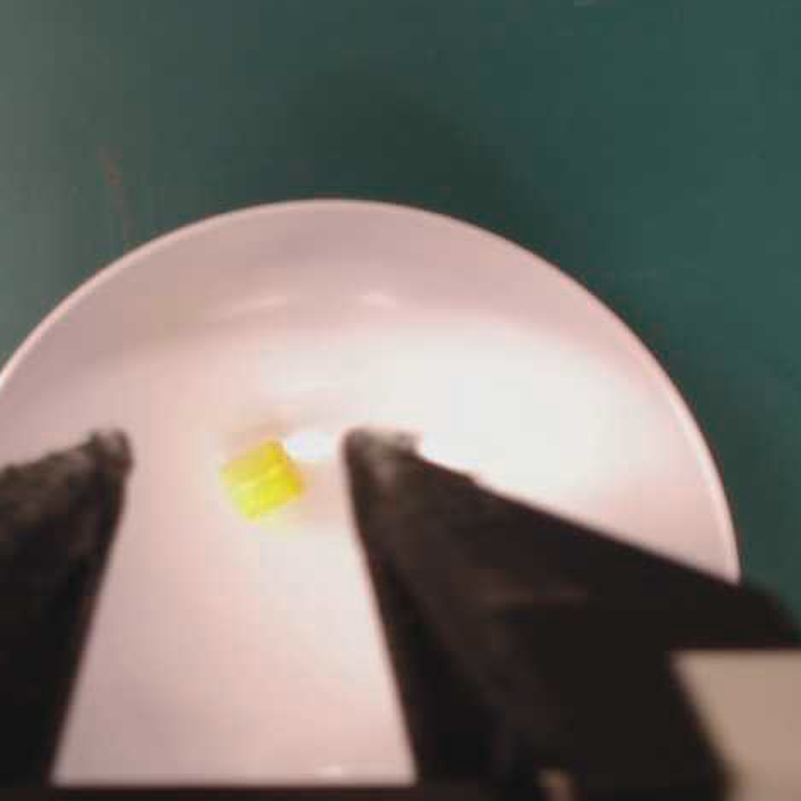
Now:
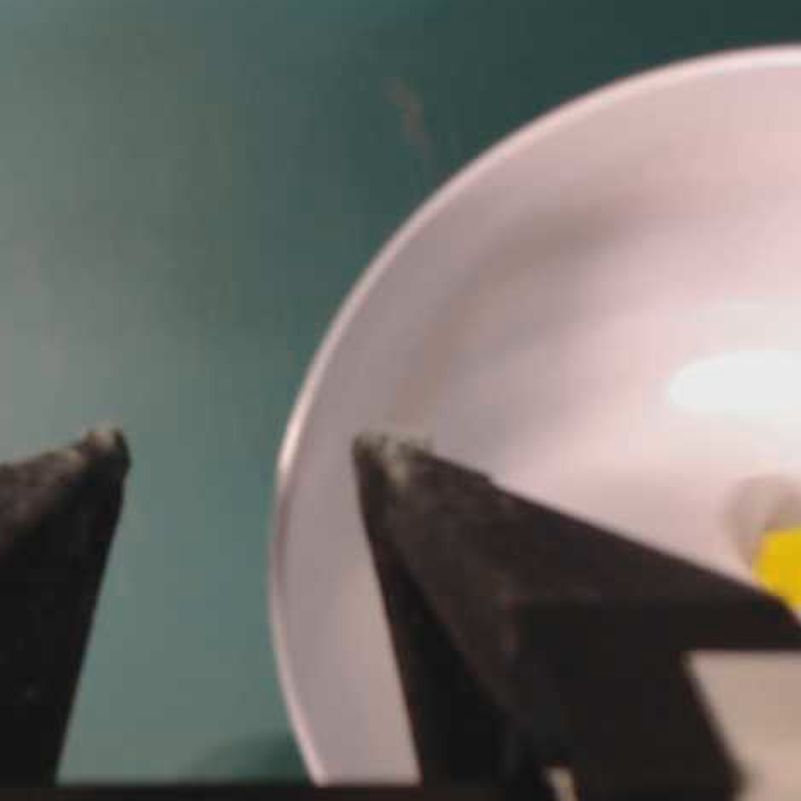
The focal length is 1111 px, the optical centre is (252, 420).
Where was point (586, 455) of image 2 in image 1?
[219, 499]
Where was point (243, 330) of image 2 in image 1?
out of view
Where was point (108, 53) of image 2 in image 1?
out of view
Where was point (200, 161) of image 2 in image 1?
out of view
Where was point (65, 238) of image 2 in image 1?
out of view
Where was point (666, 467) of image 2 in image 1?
[281, 514]
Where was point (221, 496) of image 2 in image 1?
out of view
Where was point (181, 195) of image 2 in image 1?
out of view
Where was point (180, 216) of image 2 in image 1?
out of view
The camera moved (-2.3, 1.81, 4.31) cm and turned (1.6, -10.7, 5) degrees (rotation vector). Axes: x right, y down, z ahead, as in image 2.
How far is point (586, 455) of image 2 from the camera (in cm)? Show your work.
Same point in image 1: (219, 499)
Lens distortion: small
With the camera's turn undone = (219, 499) rotated by (-1.6, 10.7, -5) degrees = (436, 525)
Shift in x = 436 - 586 = -150 px
Pixels from centre = 436 - 252 = 184 px
Depth = (focal length * move right - pixels from centre * move ahead) / shift = (1111 * (-2.3) - 184 * 4.31) / (-150) = (-2555.3 - 793.04) / (-150) = -3348.34 / (-150) = 22.3 cm
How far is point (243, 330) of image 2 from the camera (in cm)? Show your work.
Same point in image 1: out of view, so can't triangulate
Depth ≈ 24.8 cm
